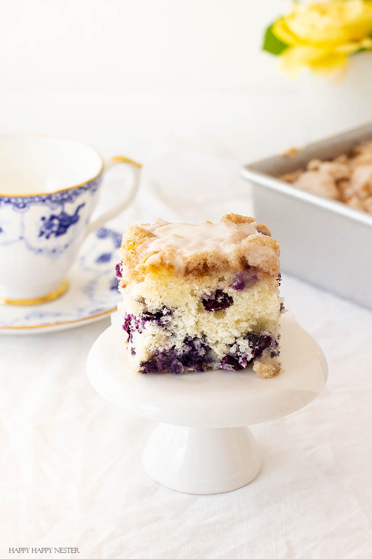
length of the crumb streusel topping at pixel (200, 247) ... 2.5 in
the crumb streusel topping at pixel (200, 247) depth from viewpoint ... 16.4 in
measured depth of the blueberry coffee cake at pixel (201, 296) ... 16.4 in
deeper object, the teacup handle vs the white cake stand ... the teacup handle
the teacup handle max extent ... 2.1 in
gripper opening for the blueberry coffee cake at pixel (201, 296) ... 2.7 in
